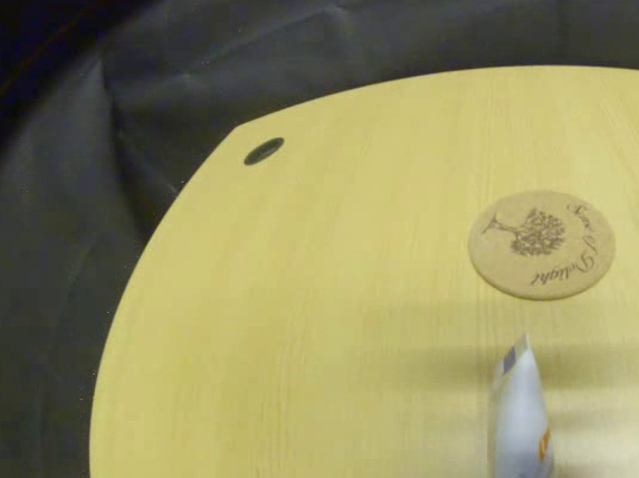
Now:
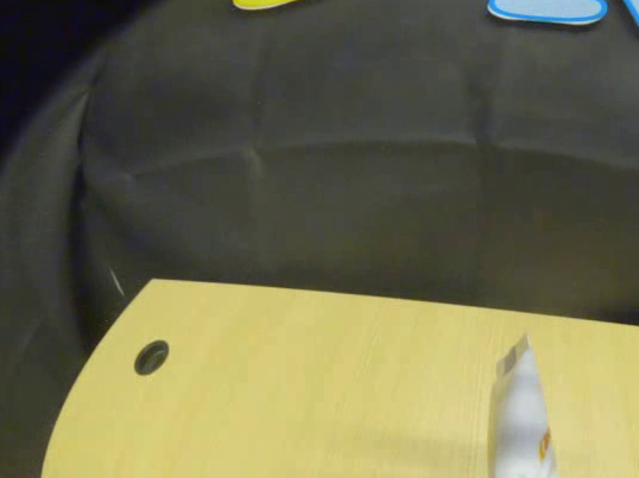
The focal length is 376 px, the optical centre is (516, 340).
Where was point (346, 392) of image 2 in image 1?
[492, 108]
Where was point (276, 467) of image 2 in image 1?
[446, 151]
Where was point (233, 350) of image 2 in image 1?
[366, 115]
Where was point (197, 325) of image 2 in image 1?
[315, 119]
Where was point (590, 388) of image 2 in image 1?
out of view
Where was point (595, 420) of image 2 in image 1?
out of view
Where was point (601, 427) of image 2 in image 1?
out of view
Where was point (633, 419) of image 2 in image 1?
out of view
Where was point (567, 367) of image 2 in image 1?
out of view
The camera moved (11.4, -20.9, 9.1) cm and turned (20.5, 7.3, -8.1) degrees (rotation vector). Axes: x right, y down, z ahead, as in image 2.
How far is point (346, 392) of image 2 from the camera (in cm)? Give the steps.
In image 1: (492, 108)
Lens distortion: too large to triangulate
Estimated depth ≈ 32.0 cm
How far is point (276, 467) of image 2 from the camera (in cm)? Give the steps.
In image 1: (446, 151)
Lens distortion: too large to triangulate
Estimated depth ≈ 24.8 cm
